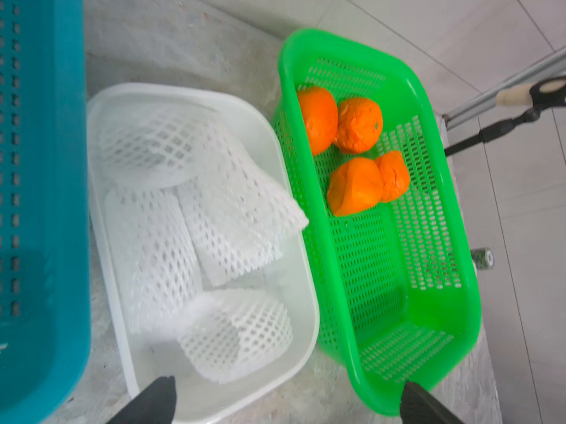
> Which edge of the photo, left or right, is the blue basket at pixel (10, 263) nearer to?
left
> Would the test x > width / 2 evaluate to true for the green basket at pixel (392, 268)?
yes
